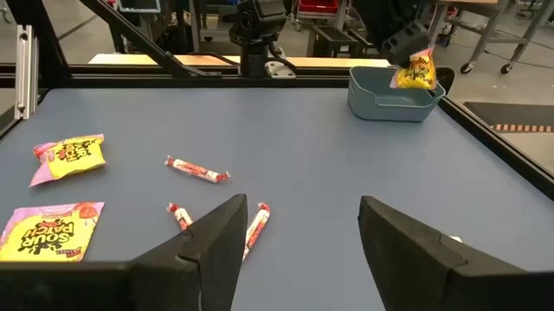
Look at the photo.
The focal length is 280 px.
distance from camera to pixel 272,286 - 24.6 cm.
pixel 535,136 depth (from camera) - 221.9 cm.
true distance pixel 535,136 to pixel 171,15 - 331.4 cm.
pixel 171,15 vs pixel 296,272 farther - Pixel 171,15.
pixel 203,16 z-depth - 271.1 cm.
pixel 259,251 vs pixel 213,66 closest - Pixel 259,251.
true distance pixel 259,251 to pixel 203,16 - 292.6 cm.
